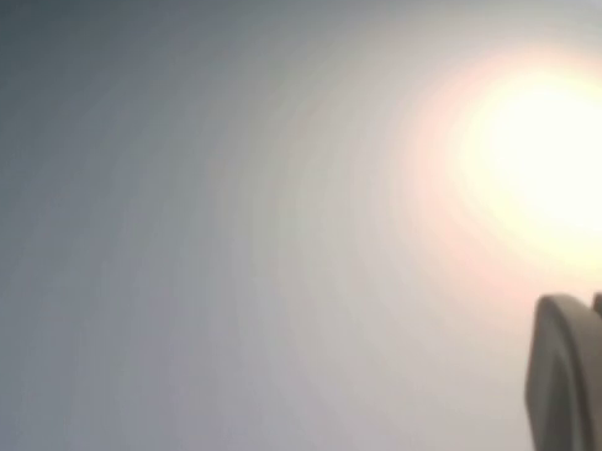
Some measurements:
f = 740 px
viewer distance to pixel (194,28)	1.123 m.
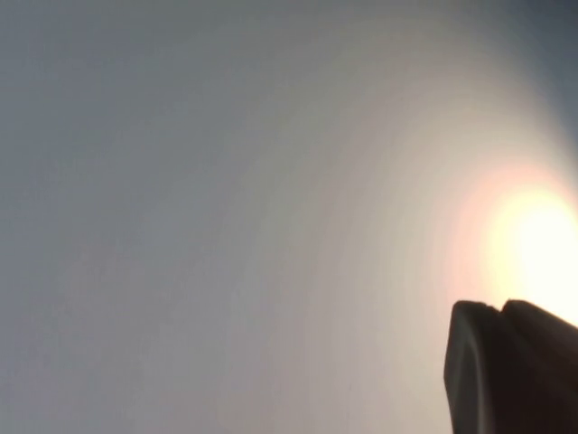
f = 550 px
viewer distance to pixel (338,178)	0.789 m.
